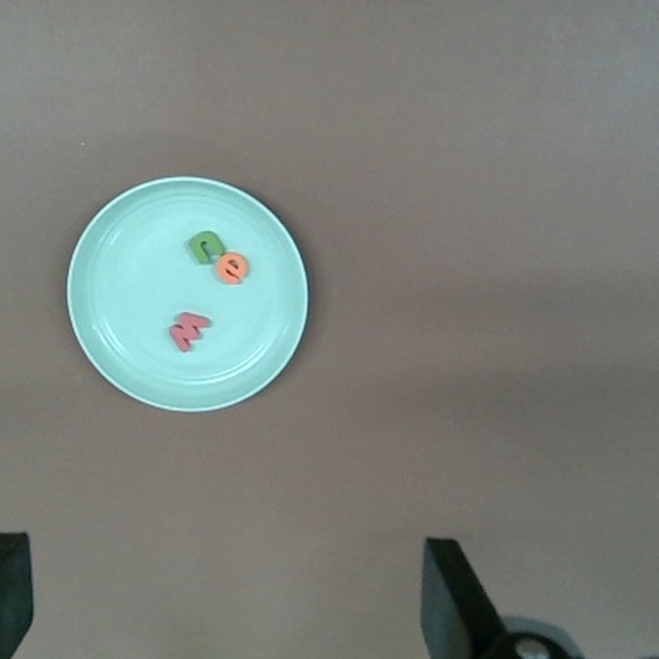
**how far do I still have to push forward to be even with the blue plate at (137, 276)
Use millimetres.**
413 mm along the approach axis.

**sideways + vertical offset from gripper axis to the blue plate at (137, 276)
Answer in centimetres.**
You'd move 10.4 cm to the left and 4.0 cm up.

